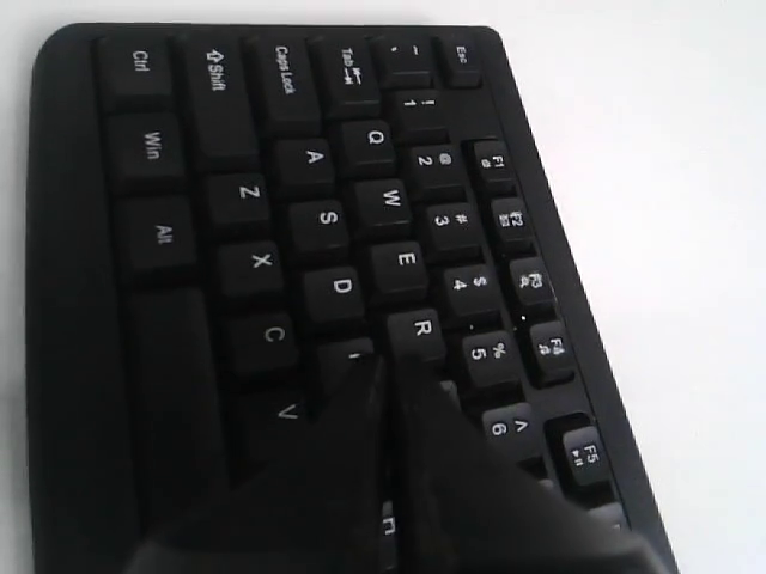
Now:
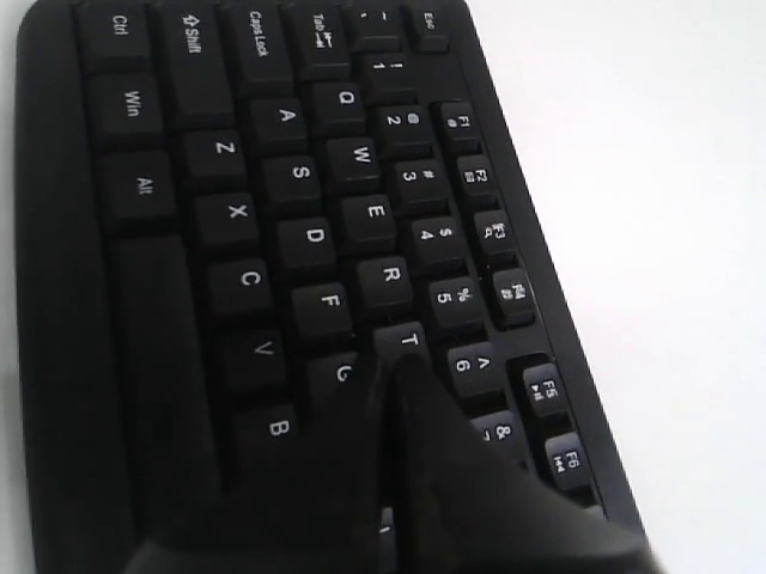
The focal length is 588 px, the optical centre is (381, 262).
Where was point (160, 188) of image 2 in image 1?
[181, 236]
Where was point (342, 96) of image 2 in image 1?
[372, 135]
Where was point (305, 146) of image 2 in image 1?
[332, 189]
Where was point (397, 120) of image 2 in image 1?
[429, 160]
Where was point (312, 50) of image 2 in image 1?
[341, 87]
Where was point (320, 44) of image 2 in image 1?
[348, 81]
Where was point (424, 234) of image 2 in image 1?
[457, 284]
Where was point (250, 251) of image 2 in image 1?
[274, 304]
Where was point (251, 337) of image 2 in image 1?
[274, 399]
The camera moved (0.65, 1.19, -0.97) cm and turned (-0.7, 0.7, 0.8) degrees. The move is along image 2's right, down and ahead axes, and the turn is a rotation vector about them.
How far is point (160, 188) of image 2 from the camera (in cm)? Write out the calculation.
Same point in image 1: (181, 236)
Lens distortion: small
With the camera's turn undone = (181, 236) rotated by (0.7, -0.7, -0.8) degrees = (172, 232)
Shift in y = 232 − 188 = 44 px
Pixels from centre = 232 − 262 = -30 px
Depth = (focal length × move down − pixels from centre × move ahead) / shift = (588 × 1.19 − (-30) × (-0.97)) / 44 = (699.72 − 29.1) / 44 = 670.62 / 44 = 15.2 cm
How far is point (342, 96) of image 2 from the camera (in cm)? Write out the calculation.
Same point in image 1: (372, 135)
Lens distortion: small
With the camera's turn undone = (372, 135) rotated by (0.7, -0.7, -0.8) degrees = (363, 128)
Shift in y = 128 − 96 = 32 px
Pixels from centre = 128 − 262 = -134 px
Depth = (focal length × move down − pixels from centre × move ahead) / shift = (588 × 1.19 − (-134) × (-0.97)) / 32 = (699.72 − 129.98) / 32 = 569.74 / 32 = 17.8 cm
